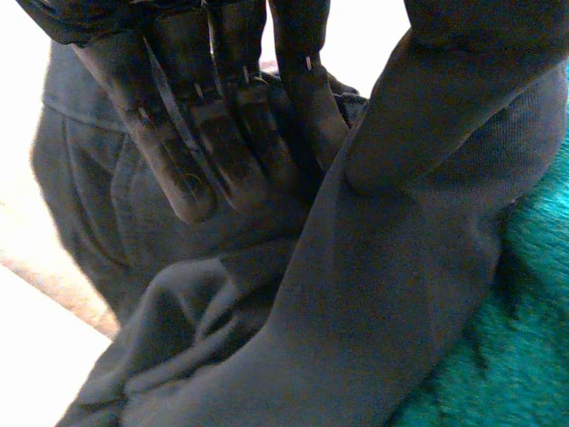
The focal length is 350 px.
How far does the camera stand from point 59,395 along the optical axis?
36.1cm

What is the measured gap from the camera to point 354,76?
18.04 inches

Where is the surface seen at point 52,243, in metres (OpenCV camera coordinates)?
(-0.274, 0.032, 0.407)

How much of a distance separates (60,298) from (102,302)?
0.047 m

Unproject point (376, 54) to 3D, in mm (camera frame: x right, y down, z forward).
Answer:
(121, -216, 462)

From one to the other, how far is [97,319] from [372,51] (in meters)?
0.489

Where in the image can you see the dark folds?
[355,293]

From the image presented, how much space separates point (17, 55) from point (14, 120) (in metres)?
0.073

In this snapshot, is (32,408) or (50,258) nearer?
(32,408)

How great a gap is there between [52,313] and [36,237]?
0.298 feet

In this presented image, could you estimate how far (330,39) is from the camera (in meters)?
0.450

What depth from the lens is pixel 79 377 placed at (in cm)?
37.6

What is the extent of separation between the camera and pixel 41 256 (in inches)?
15.98

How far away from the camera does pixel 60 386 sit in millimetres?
365

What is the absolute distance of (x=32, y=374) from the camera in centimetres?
36.0

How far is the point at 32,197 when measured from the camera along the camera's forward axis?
1.316 feet
